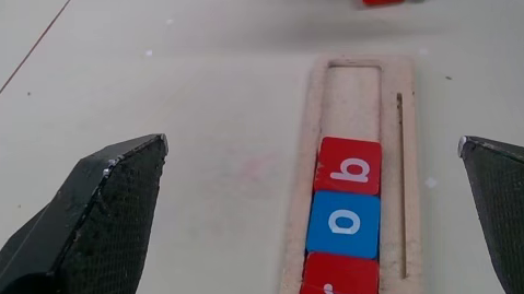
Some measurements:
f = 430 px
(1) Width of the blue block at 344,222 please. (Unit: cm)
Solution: approx. 3.1 centimetres
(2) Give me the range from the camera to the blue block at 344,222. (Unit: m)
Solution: approx. 0.193 metres
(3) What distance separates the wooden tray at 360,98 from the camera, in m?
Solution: approx. 0.243 metres
